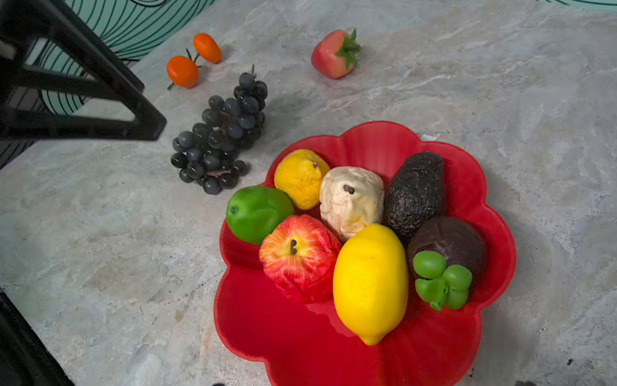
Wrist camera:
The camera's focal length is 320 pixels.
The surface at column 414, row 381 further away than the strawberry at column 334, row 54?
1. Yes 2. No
2
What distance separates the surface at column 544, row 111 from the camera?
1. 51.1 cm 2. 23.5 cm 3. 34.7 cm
3
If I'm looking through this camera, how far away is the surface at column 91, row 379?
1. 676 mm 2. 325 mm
2
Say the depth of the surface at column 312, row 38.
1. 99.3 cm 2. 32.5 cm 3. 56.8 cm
3
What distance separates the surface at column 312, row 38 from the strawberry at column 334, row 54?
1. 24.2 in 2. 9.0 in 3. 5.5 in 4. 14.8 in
3
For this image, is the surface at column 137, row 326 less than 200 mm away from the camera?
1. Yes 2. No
2
